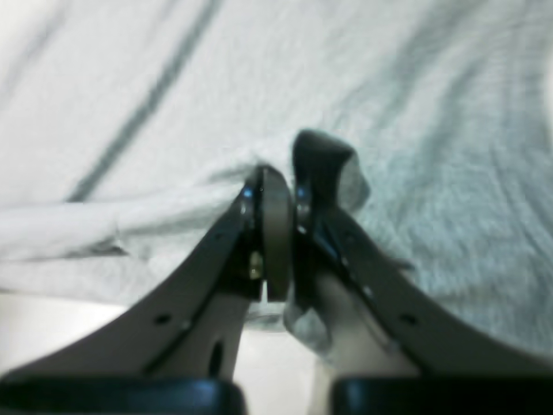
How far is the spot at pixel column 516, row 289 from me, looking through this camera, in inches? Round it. Approximately 6 in.
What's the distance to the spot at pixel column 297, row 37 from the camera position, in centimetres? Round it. Approximately 24 cm.
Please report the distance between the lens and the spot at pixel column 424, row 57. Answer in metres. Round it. Approximately 0.20 m.
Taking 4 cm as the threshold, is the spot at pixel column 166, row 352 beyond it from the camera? Yes.
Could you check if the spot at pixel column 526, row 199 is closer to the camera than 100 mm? No.
